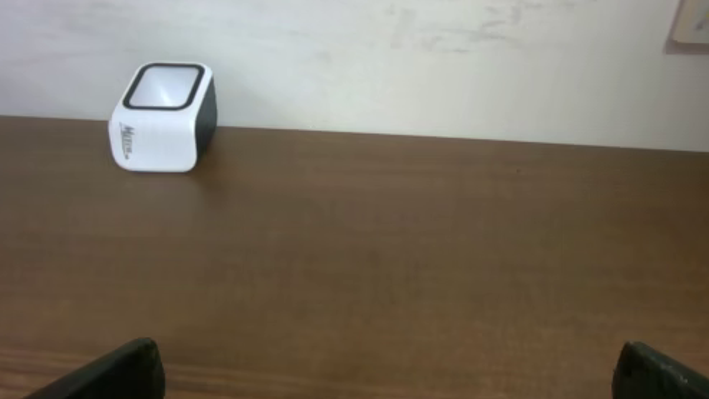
In the comparison between point (444, 55) and point (71, 207), the closer to the camera is point (71, 207).
From where the picture was taken, point (42, 27) is about 60.1 centimetres away.
Measured from the camera, the farther of point (695, 283) and point (706, 167) is point (706, 167).
Measured from the camera, the farther of point (606, 40) and point (187, 292) is point (606, 40).
The real-world distance between point (42, 27) and point (706, 167) is approximately 86.2 centimetres.
The direct distance between point (187, 292) and point (444, 55) works out to 41.0 centimetres.
